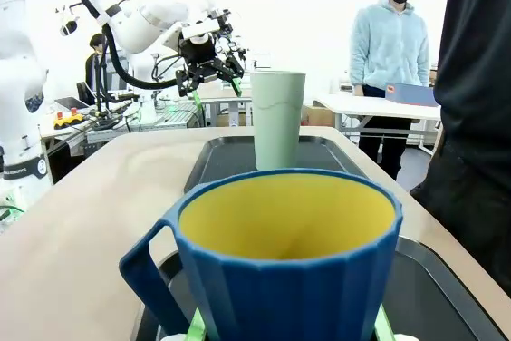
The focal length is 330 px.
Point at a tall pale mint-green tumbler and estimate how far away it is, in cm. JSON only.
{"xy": [276, 89], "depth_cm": 44.9}
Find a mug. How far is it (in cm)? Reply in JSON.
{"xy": [286, 249], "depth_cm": 13.7}
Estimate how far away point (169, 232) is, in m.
0.35
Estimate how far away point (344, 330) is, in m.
0.08
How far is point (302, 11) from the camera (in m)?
3.96
